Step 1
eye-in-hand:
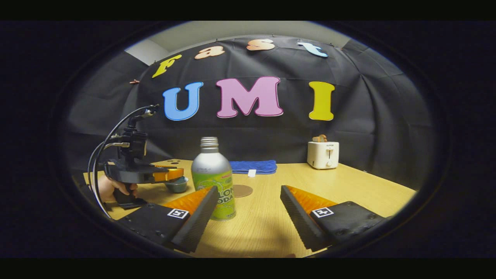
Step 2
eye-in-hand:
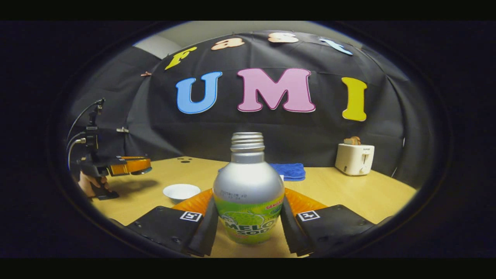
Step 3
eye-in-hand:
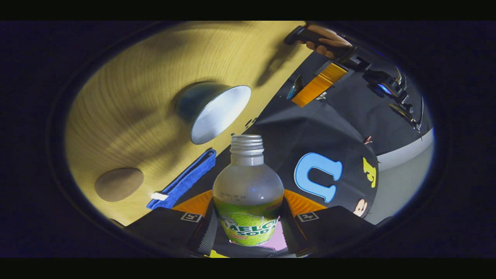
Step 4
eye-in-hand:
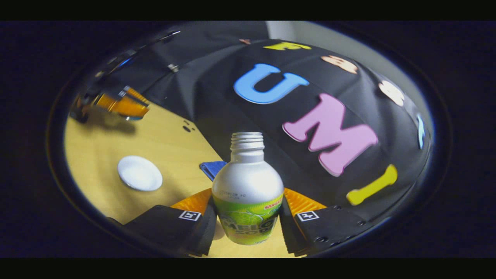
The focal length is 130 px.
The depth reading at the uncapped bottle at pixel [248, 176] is 3.5 inches.
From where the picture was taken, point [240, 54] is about 18.5 inches away.
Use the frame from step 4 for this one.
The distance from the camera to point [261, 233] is 3.8 inches.
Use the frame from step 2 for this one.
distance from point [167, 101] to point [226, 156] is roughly 20.3 inches
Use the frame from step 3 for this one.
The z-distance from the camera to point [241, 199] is 3.3 inches.
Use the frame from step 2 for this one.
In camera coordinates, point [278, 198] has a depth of 3.7 inches.
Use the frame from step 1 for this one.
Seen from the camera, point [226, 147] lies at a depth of 27.9 inches.
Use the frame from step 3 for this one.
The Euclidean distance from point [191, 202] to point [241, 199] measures 2.1 inches.
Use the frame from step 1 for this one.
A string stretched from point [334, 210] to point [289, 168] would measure 22.1 inches.
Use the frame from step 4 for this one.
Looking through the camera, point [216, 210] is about 3.9 inches away.
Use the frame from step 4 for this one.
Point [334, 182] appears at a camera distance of 15.8 inches.
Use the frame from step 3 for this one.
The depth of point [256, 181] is 3.5 inches.
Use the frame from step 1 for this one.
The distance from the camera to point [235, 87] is 24.9 inches.
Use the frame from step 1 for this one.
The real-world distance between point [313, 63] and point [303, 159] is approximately 28.1 inches.
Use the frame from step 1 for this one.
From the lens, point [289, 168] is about 23.7 inches away.
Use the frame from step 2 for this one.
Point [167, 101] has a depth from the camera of 22.6 inches.
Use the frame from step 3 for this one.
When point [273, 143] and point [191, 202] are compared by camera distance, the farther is point [273, 143].
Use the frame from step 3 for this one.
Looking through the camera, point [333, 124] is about 22.4 inches away.
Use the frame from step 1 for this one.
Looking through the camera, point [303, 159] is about 27.3 inches away.
